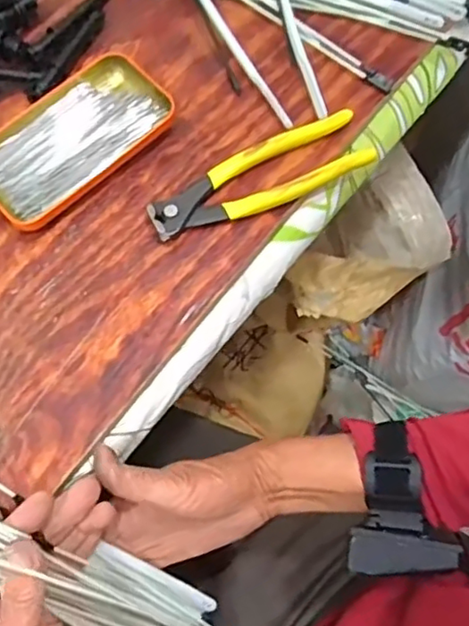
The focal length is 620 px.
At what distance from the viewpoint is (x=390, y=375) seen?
2.920 ft

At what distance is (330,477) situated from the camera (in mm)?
409

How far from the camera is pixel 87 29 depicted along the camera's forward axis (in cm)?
48.7

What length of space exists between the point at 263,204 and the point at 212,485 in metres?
0.197

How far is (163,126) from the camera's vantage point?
45.5 centimetres

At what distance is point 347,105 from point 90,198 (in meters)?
0.206

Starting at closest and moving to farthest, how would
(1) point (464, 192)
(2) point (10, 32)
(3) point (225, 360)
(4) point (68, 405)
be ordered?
(4) point (68, 405)
(2) point (10, 32)
(1) point (464, 192)
(3) point (225, 360)

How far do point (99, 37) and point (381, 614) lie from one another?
474 millimetres

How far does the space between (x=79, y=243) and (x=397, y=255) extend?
1.423 feet

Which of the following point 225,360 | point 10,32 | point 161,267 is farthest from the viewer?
point 225,360

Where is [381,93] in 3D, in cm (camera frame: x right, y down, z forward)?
(10.9, -16.4, 48.6)

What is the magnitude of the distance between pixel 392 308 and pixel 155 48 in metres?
0.591

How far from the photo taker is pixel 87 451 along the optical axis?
380 millimetres

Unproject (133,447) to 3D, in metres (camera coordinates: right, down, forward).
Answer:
(-0.068, 0.091, 0.410)

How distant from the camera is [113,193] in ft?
1.465

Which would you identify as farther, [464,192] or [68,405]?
[464,192]

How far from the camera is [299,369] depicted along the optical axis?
92.7 centimetres

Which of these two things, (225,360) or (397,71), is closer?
(397,71)

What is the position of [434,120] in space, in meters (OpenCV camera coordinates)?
(0.268, -0.258, 0.873)

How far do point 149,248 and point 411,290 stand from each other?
540 mm

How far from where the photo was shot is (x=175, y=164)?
45.4 centimetres

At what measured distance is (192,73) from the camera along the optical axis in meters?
0.484

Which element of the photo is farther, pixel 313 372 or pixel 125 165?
pixel 313 372
